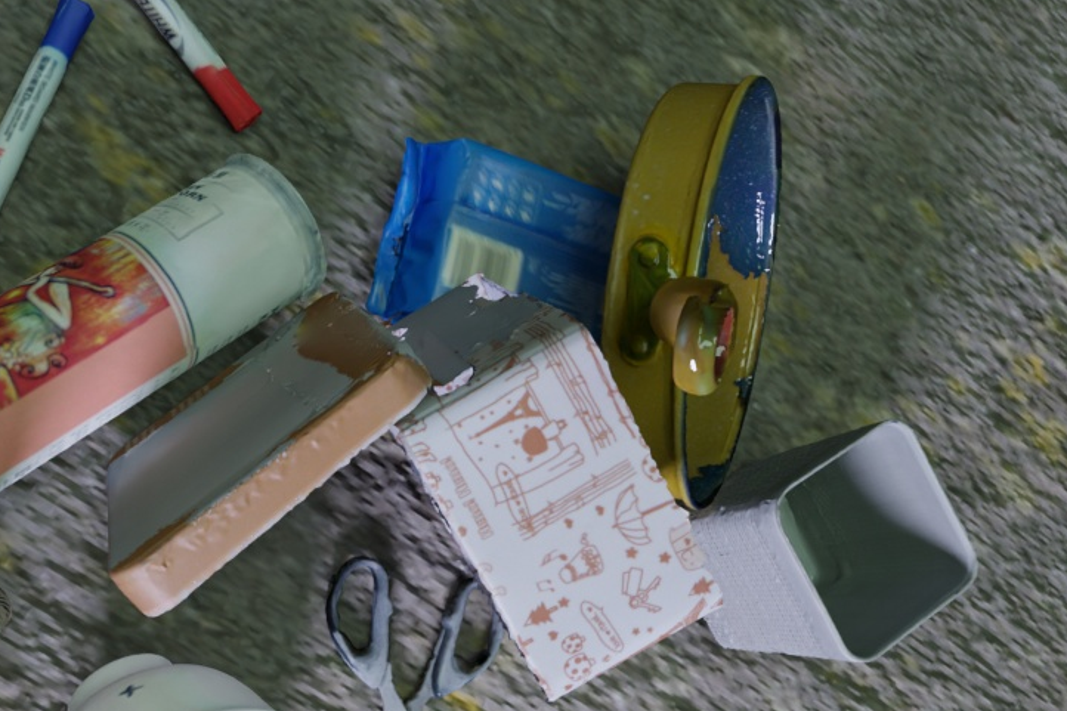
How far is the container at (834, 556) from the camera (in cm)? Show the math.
Edges: (697, 541), (970, 541)
Physical size ~ 13.5 cm
Size in the image = 970 - 697 = 273 px
Focal length ~ 1360 px
Depth = focal length * physical size / size in the image = 1360 * 13.5 / 273 = 67.3 cm
